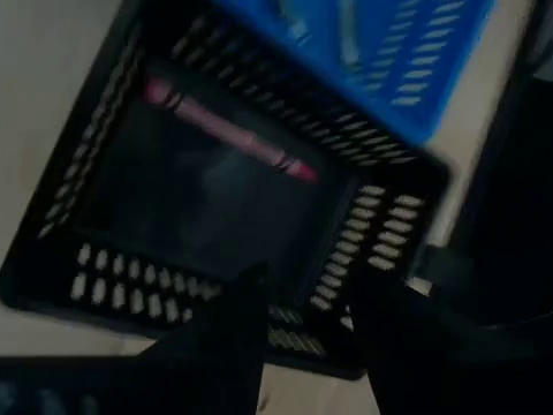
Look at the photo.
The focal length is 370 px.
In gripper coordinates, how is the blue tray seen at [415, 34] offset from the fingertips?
Right 57 mm, up 75 mm, forward 106 mm
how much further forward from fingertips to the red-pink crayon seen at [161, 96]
71 mm
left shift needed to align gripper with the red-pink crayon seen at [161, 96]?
Yes
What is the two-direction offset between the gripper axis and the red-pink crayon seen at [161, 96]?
Left 60 mm, up 47 mm
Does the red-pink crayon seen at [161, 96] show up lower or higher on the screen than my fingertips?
Higher
